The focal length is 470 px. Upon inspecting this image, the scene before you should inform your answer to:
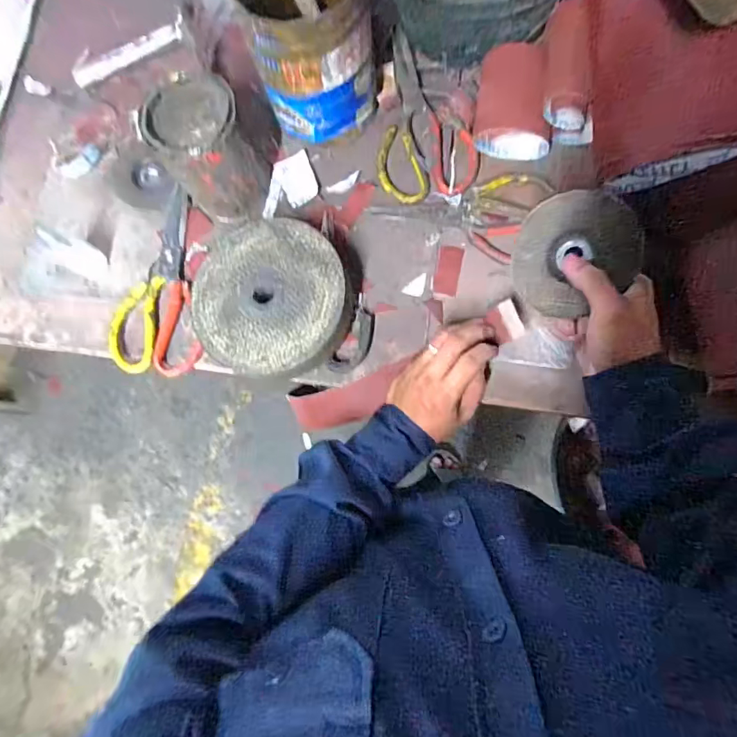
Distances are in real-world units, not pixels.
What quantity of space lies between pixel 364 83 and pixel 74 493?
1.51m

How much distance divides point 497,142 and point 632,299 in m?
0.27

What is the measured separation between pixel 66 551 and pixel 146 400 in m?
0.53

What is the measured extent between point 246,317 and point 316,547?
0.789 ft

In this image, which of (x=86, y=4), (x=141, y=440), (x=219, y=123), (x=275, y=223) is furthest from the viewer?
(x=141, y=440)

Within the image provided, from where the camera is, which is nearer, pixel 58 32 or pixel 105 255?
pixel 105 255

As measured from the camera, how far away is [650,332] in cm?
36.8

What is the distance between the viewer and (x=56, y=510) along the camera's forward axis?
4.836ft

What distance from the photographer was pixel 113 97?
61.3cm

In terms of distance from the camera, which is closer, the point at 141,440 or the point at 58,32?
the point at 58,32

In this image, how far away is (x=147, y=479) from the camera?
1468mm

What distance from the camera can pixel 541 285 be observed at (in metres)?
0.39

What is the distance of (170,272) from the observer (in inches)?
21.45

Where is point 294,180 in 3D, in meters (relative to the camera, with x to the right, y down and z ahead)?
(-0.088, -0.222, 0.558)

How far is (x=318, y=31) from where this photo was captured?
419mm

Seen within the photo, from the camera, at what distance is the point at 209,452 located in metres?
1.46

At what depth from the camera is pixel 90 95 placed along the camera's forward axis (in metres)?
0.61

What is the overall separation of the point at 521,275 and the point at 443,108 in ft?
0.91

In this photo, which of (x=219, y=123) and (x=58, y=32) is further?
(x=58, y=32)

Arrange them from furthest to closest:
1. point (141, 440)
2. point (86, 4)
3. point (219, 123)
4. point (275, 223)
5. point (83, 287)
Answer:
point (141, 440)
point (86, 4)
point (83, 287)
point (275, 223)
point (219, 123)

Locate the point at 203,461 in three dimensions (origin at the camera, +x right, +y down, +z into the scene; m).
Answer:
(-0.513, 0.290, 1.463)

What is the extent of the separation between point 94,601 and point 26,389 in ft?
2.33

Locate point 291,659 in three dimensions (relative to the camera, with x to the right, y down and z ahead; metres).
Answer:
(-0.042, 0.161, 0.260)
